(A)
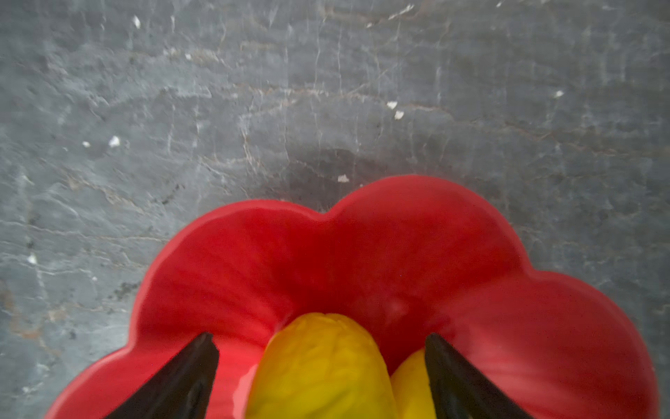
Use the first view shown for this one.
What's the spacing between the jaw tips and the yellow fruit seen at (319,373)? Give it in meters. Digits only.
0.013

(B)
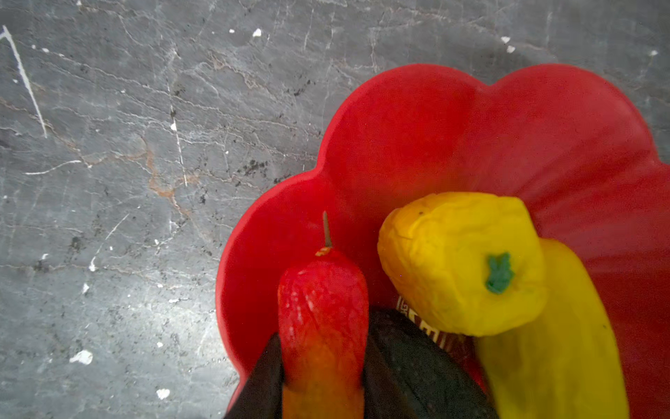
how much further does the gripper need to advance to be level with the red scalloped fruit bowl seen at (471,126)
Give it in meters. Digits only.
0.065

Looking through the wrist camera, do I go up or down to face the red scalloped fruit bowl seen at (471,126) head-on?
up

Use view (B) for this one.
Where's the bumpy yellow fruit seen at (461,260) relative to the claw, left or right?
right

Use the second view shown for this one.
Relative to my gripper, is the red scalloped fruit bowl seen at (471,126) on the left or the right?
right

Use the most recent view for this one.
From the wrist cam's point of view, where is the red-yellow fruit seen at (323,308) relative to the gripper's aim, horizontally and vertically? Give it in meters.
right 0.001 and up 0.029

